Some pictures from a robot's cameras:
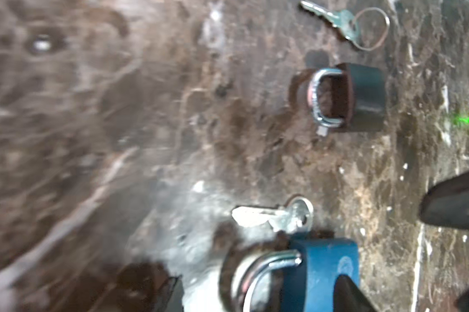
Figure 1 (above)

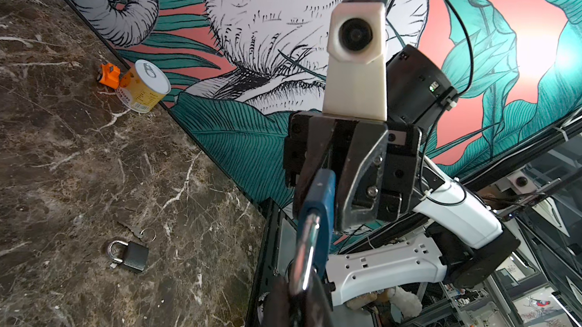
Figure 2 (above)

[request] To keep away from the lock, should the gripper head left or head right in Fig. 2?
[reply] right
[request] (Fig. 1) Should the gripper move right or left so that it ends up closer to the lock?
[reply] right
